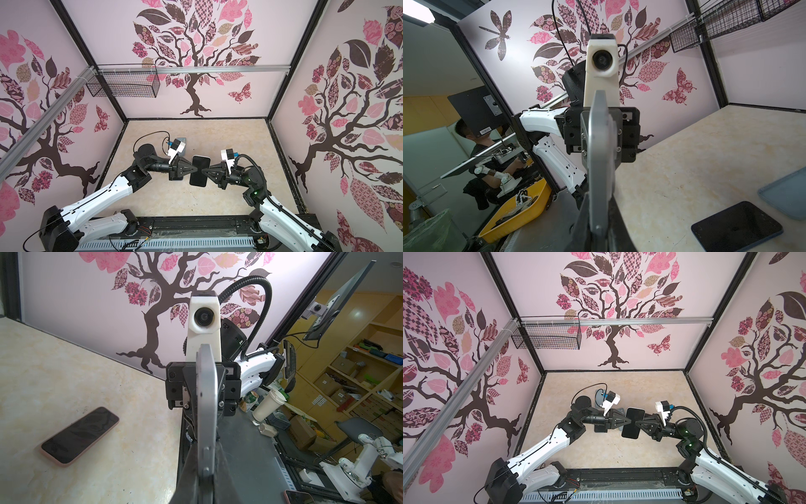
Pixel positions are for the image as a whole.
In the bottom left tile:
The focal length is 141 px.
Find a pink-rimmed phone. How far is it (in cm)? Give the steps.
Pixel: (80, 435)
Opposite edges: (72, 423), (89, 448)
Size in the image = sqrt((89 - 72)**2 + (448 - 423)**2) = 30 px
Actual size ~ 7.7 cm
Depth = focal length * actual size / size in the image = 141 * 7.7 / 30 = 36.2 cm
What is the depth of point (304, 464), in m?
0.686
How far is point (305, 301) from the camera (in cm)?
59.9
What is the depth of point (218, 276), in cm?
55.7
